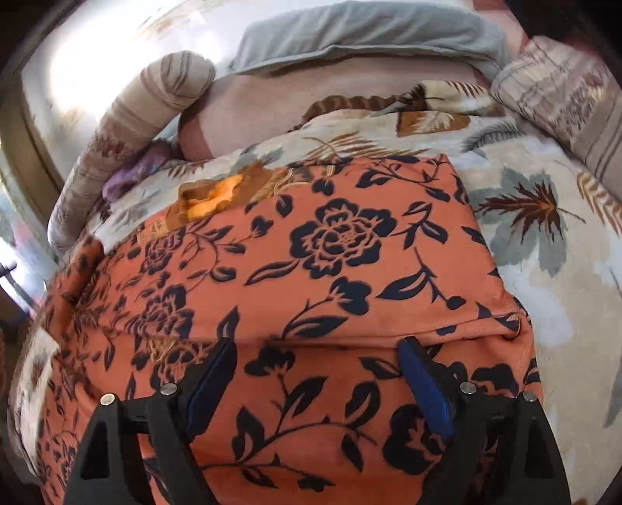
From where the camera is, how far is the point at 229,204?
24.0 centimetres

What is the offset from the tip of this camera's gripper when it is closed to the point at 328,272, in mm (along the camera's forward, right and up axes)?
(11, 7, 37)

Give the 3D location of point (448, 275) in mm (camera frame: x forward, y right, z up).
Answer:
(117, 72, -1)

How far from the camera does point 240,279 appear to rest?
0.506 ft

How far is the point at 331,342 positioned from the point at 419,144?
0.915 feet

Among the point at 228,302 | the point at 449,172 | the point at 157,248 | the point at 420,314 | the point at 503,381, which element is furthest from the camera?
the point at 157,248

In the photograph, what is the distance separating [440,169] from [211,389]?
0.752 feet

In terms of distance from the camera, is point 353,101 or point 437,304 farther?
point 353,101

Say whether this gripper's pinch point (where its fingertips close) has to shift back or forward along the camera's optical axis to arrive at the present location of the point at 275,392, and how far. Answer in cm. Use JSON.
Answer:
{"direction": "back", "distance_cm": 2.1}

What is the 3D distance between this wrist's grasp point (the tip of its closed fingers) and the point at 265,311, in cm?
3.2

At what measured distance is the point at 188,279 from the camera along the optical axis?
0.558 ft

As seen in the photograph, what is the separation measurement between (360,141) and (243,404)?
0.333 meters

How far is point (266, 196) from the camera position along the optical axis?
22.4cm

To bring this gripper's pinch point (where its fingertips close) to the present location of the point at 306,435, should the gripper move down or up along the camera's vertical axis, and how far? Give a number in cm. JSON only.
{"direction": "down", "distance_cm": 3.7}

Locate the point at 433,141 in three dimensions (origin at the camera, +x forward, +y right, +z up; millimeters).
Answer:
(259, 158, 175)

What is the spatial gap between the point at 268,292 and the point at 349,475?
0.353 ft

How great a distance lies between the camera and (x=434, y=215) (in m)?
0.149

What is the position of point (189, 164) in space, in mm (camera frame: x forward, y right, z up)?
(441, -279, 241)

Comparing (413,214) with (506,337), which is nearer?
(506,337)

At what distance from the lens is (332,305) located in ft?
0.410

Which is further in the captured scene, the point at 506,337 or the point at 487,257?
the point at 487,257

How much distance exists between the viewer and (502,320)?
3.49 inches

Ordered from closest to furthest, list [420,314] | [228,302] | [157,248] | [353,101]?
1. [420,314]
2. [228,302]
3. [157,248]
4. [353,101]

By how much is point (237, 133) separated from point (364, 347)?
1.592 feet

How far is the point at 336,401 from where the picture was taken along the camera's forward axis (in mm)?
99

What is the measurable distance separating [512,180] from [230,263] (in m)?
0.283

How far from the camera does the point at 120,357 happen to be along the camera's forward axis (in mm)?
151
